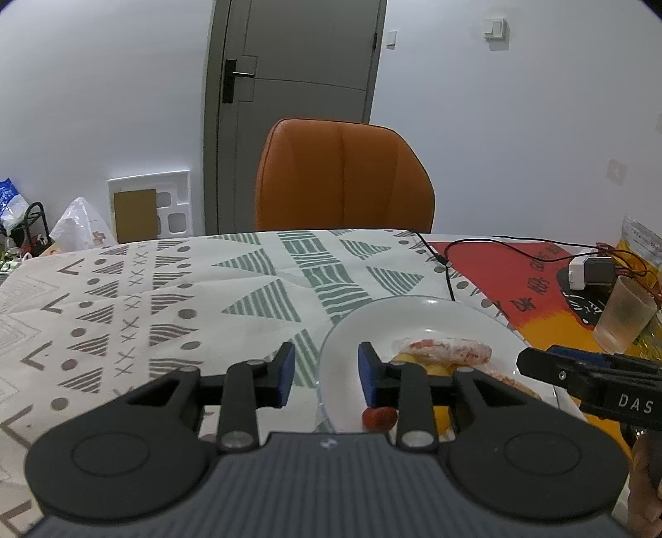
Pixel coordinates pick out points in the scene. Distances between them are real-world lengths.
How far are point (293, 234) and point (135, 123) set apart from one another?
4.398ft

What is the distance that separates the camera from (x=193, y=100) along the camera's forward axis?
1228 millimetres

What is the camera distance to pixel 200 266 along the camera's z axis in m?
0.36

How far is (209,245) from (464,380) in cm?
39.1

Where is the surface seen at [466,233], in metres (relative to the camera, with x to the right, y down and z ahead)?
(0.516, -0.162, 1.066)

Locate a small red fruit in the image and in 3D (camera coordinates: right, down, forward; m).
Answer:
(379,418), at (0.035, 0.098, 0.195)

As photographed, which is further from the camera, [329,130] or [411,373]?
[329,130]

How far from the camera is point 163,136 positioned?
1270mm

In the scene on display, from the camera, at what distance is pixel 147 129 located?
121.3 centimetres

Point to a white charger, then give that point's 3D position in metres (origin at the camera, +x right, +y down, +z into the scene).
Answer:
(588, 269), at (0.491, -0.013, 0.427)

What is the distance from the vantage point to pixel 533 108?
0.67 metres

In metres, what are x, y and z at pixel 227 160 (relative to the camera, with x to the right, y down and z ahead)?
(-0.524, -0.600, 1.461)

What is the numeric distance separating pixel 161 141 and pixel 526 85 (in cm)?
158.1

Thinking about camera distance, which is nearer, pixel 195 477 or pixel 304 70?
pixel 195 477

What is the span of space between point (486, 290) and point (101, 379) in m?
0.48

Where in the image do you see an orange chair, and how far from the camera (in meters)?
(344,174), 0.741 meters

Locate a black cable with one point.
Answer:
(443,265)

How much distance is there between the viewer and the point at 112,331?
245 millimetres

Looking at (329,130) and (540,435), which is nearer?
(540,435)

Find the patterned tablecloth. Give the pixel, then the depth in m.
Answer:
[166, 298], 0.299 m

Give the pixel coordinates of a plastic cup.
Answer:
(625, 315)

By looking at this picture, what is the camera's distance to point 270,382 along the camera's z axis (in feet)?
0.32

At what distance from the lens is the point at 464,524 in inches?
1.35
